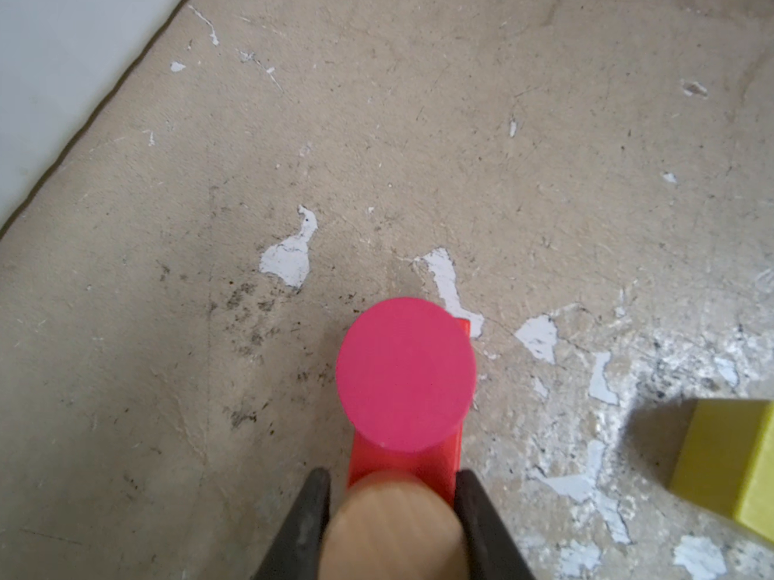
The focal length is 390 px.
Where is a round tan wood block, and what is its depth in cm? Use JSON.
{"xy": [391, 578], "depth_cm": 7.1}
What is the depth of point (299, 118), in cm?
17.2
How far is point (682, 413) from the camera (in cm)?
12.7
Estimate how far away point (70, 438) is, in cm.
14.9
